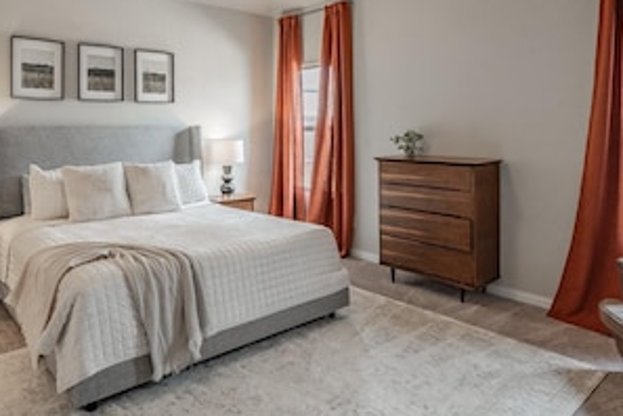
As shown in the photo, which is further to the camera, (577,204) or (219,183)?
(219,183)

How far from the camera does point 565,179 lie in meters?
3.97

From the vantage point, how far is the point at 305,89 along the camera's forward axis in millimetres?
5794

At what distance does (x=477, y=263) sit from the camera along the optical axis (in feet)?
13.5

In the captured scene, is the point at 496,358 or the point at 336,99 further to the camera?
the point at 336,99

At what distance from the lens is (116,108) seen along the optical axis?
467 centimetres

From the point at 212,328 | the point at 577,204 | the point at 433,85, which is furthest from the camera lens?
the point at 433,85

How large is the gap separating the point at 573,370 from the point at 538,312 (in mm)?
963

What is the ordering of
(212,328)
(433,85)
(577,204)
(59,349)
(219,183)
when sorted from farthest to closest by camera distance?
(219,183) > (433,85) > (577,204) > (212,328) > (59,349)

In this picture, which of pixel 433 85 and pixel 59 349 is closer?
pixel 59 349

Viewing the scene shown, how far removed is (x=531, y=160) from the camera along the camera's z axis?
4112 mm

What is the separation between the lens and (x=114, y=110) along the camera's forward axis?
465cm

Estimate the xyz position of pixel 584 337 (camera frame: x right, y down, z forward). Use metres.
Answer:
(1.71, 0.78, 3.64)

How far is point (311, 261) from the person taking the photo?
346cm

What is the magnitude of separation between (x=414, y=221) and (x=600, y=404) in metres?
1.86

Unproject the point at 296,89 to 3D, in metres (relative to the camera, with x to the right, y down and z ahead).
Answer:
(-0.20, -1.39, 5.71)

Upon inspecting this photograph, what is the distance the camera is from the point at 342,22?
506cm

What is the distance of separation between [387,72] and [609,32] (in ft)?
6.23

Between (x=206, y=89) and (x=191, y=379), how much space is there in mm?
3388

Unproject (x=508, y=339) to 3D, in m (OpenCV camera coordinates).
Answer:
(1.22, 0.79, 3.56)

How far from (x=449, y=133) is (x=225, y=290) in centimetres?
258

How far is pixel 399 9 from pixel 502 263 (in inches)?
94.9

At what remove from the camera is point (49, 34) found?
13.5 ft
